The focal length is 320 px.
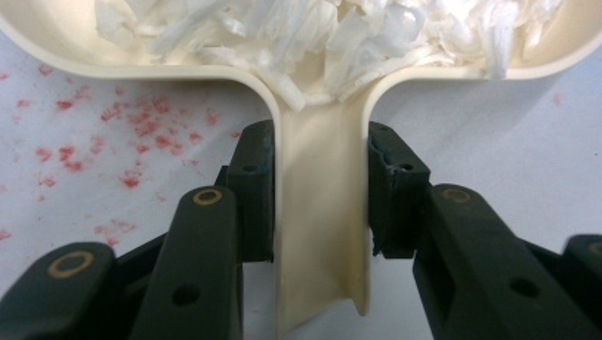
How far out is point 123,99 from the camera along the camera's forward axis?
10.1 cm

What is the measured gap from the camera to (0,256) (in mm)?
104

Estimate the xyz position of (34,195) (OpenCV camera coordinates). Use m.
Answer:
(-0.086, 0.008, 0.102)

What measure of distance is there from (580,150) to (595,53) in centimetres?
3.4

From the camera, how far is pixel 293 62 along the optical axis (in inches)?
3.47

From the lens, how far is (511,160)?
0.378 feet

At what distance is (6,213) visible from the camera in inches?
4.04

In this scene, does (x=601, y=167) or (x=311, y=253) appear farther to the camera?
(x=601, y=167)

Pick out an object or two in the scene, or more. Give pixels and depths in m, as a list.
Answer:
- shreds [318,36]: 0.086 m

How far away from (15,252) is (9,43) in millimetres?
66

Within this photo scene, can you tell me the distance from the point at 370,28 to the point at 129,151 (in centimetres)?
8.2

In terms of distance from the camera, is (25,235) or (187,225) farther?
(25,235)

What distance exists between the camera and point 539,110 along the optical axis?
0.374ft

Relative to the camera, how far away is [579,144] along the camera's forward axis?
0.117 meters

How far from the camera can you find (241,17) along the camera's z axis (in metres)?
0.084

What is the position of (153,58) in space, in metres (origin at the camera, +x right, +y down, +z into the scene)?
(-0.041, -0.031, 0.089)

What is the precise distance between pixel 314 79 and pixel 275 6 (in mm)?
21

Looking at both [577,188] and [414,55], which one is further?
[577,188]
